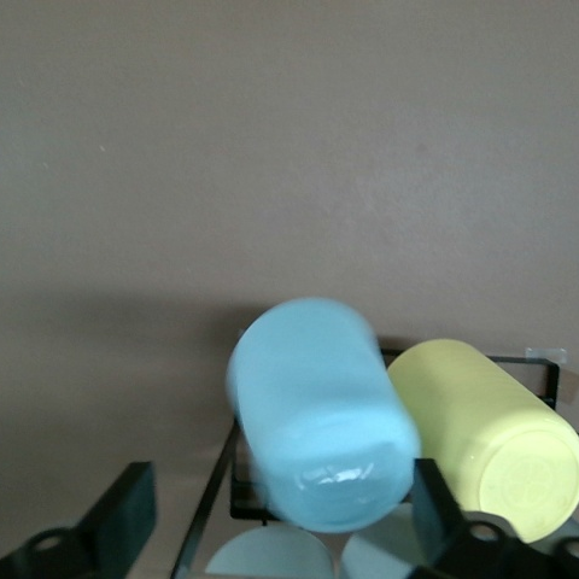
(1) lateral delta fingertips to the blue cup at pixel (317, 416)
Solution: 11 mm right
